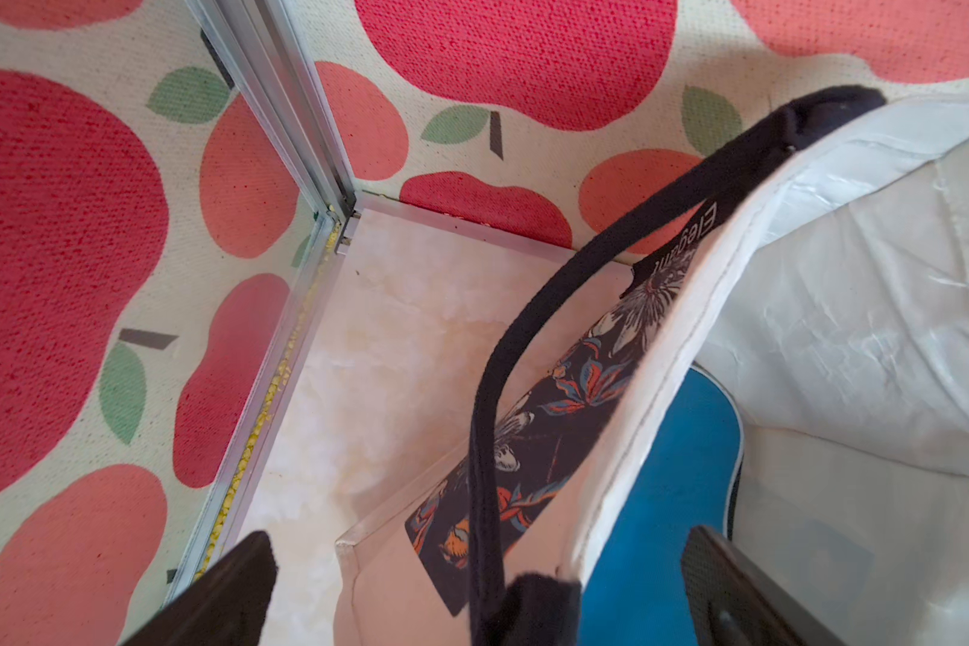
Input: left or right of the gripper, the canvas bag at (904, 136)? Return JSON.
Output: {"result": "right"}
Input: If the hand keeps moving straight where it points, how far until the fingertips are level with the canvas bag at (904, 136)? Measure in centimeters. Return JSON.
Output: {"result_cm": 10.2}
